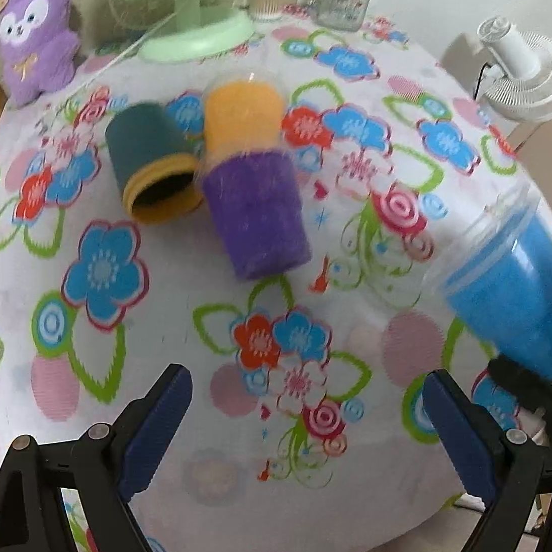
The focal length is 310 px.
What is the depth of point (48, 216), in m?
0.221
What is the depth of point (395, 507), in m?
0.184
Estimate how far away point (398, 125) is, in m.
0.300
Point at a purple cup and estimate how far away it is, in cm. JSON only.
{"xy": [253, 198], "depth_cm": 18.0}
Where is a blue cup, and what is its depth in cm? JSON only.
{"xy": [504, 279], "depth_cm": 10.3}
